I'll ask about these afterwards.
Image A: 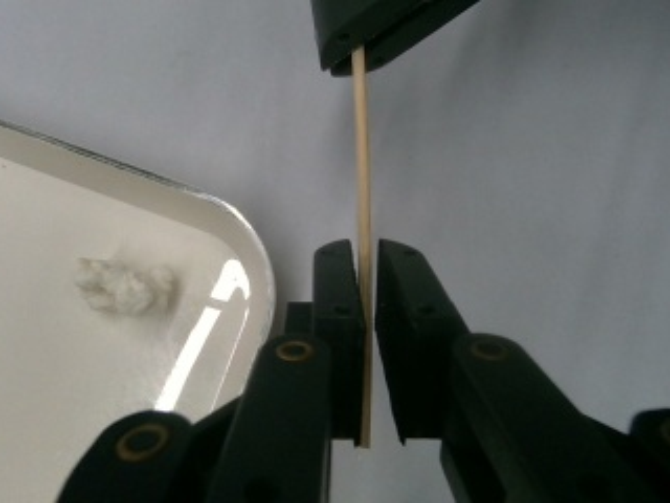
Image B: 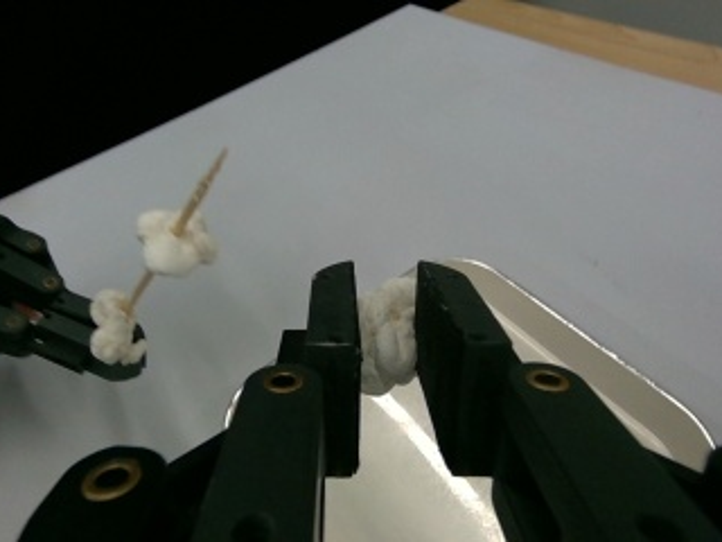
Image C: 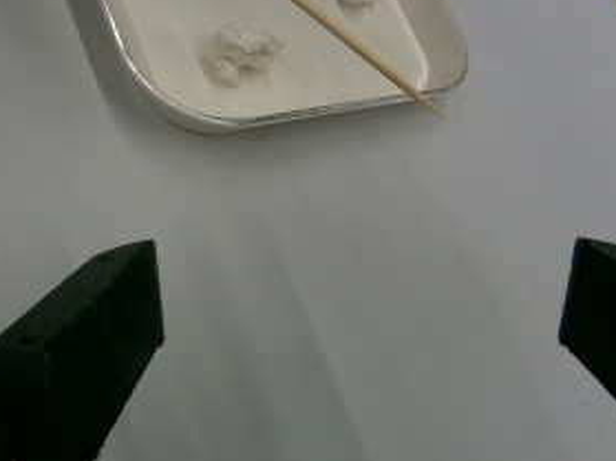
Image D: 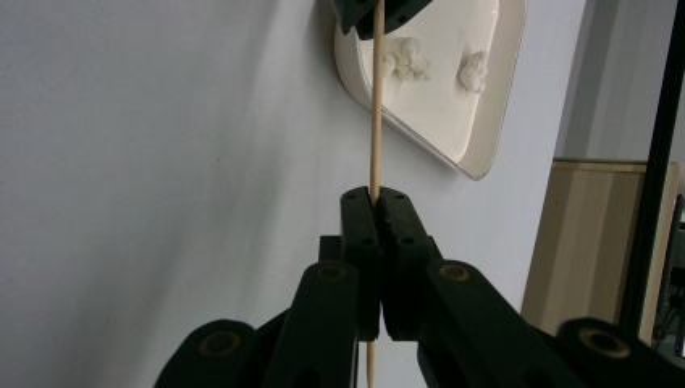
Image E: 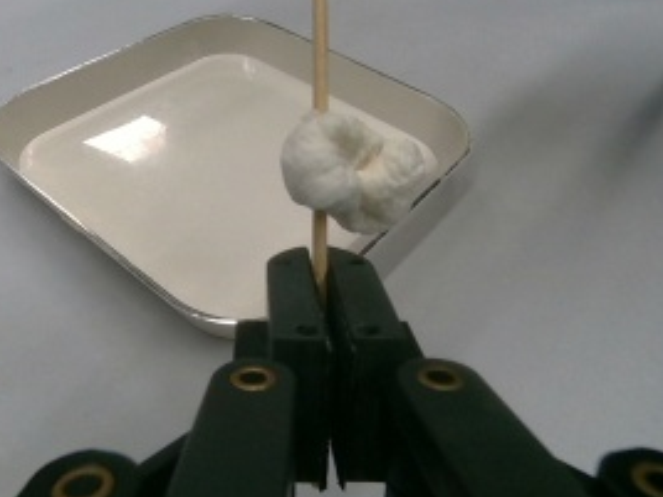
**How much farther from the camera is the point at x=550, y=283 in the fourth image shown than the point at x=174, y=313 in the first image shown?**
108.1 cm

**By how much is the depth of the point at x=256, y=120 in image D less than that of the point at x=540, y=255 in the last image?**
9.2 cm

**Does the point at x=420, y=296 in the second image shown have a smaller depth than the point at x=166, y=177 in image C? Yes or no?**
Yes

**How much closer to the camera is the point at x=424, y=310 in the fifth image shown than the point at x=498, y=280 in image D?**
14.0 cm

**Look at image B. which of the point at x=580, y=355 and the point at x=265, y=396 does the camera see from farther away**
The point at x=580, y=355

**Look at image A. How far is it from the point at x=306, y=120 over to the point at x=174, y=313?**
7.5 cm

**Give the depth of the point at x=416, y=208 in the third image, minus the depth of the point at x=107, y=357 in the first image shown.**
5.8 cm

